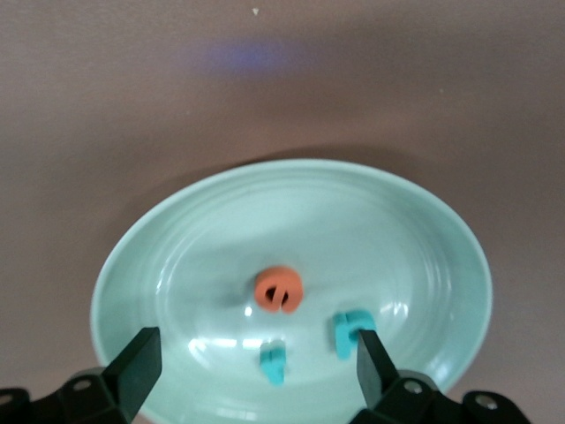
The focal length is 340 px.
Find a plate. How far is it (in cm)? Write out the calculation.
Location: (373, 245)
Edges: (94, 291), (491, 291)
Span in the image = 491 - 94 = 397 px
True span ≈ 18.4 cm
Depth = focal length × true span / span in the image = 340 × 18.4 / 397 = 15.8 cm
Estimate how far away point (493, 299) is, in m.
0.202
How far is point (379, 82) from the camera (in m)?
0.141
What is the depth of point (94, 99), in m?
0.138
